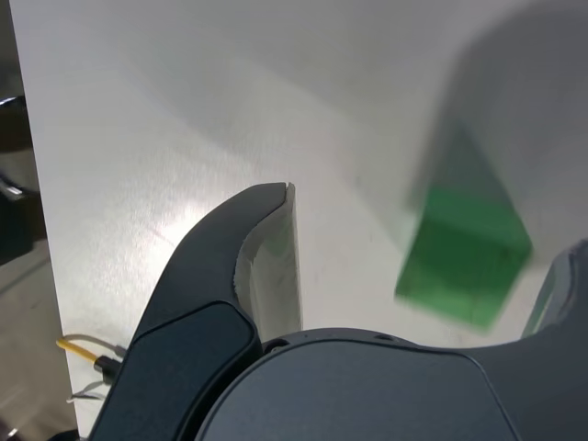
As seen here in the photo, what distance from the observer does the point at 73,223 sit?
0.28m

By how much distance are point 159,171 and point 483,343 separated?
0.22 metres

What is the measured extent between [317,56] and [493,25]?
73mm

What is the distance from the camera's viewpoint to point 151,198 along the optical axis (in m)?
0.24

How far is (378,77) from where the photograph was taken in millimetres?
162

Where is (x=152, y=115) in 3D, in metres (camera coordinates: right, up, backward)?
(-0.084, 0.064, -0.217)

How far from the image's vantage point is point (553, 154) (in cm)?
14.7

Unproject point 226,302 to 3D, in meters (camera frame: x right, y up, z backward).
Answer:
(-0.013, -0.017, -0.073)

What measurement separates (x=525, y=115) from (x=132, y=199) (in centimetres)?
23.3

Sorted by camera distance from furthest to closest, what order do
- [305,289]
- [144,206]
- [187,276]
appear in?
1. [144,206]
2. [305,289]
3. [187,276]

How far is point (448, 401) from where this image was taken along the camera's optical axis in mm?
50

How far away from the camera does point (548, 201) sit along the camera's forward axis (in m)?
0.15

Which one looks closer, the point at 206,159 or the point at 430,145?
the point at 430,145

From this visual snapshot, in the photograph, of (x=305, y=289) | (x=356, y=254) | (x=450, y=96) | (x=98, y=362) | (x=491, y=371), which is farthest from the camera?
(x=98, y=362)

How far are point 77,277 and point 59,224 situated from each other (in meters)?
0.05

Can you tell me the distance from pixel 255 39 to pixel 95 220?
187mm

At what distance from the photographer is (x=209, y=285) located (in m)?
0.08

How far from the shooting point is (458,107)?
0.504 feet

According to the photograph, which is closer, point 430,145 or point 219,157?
point 430,145

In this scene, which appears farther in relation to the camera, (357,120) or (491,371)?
(357,120)

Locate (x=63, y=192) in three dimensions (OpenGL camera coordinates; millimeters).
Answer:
(-177, 22, -276)

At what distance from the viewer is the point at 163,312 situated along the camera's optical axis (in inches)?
2.87

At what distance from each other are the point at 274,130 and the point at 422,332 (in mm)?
139
